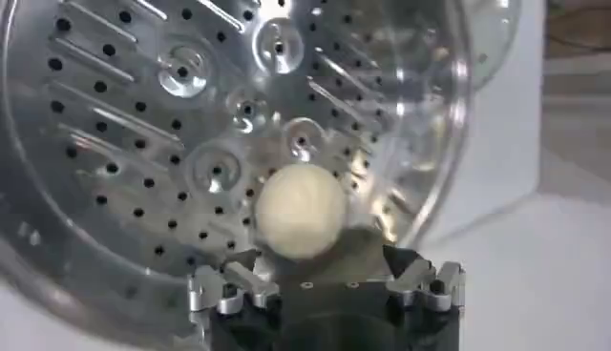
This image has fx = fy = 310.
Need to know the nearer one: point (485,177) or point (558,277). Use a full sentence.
When point (485,177) and point (558,277) are compared by distance to the camera, the closer is point (558,277).
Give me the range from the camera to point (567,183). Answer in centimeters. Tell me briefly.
The camera is separated from point (567,183) by 62.5 cm.
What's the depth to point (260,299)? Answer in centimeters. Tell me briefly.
Along the camera's viewing axis, point (260,299) is 12.9 cm out.
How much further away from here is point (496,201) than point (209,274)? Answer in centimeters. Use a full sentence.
Subtracting the depth of point (209,274) from that of point (496,201) gives 41.6 cm.
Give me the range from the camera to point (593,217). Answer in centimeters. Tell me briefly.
Measured from the camera, point (593,217) is 53.2 cm away.
